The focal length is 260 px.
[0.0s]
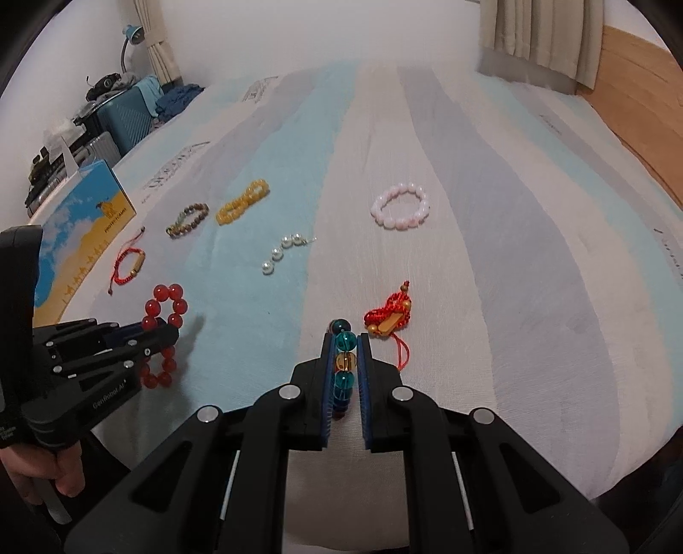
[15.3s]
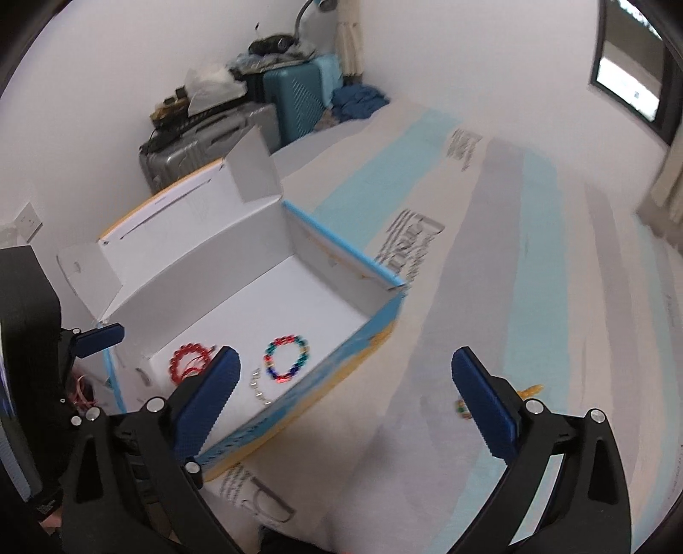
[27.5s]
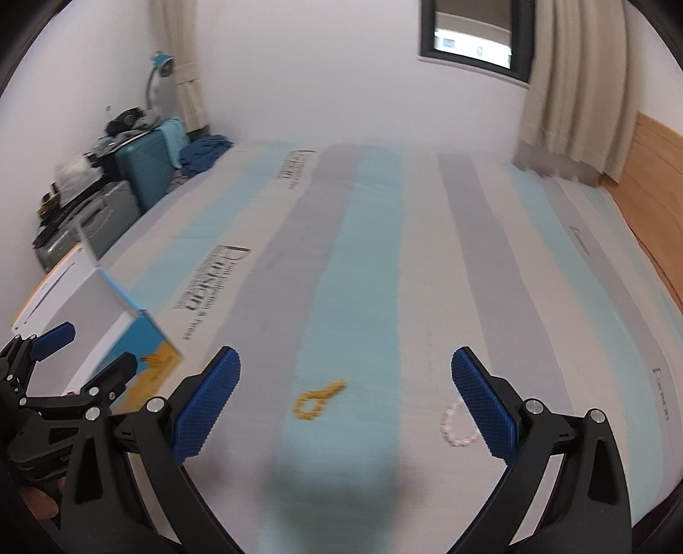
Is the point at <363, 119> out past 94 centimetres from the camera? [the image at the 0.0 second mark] nope
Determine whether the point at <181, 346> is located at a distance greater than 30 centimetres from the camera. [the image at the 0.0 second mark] nope
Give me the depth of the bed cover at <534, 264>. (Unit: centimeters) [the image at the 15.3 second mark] 48.4 centimetres
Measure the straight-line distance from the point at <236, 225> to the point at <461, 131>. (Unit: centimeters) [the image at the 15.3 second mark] 91.0 centimetres
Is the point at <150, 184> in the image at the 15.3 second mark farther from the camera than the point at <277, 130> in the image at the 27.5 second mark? nope
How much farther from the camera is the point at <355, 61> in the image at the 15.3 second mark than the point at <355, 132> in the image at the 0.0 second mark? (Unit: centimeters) 37.3 centimetres
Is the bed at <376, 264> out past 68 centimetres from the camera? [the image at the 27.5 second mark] nope
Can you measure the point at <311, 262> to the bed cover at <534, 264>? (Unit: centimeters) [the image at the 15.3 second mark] 48.0 centimetres
